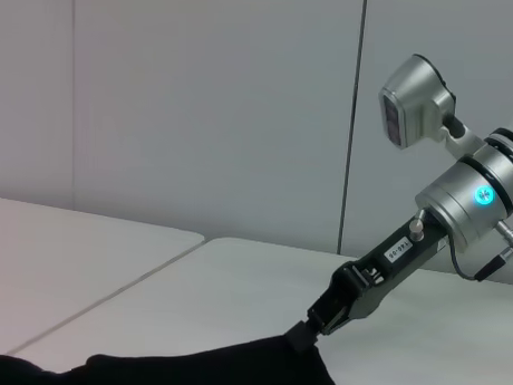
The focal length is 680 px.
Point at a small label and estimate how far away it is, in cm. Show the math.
Pixel: (399, 249)
Edge pixels: (388, 258), (409, 240)
Apparent size = sqrt((409 - 388)^2 + (258 - 240)^2) = 28 px
True size ≈ 2.0 cm
Depth = focal length * true size / apparent size = 680 * 2.0 / 28 = 48.6 cm
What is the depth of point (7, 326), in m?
0.565
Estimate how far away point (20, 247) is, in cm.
75.8
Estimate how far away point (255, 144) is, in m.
0.855
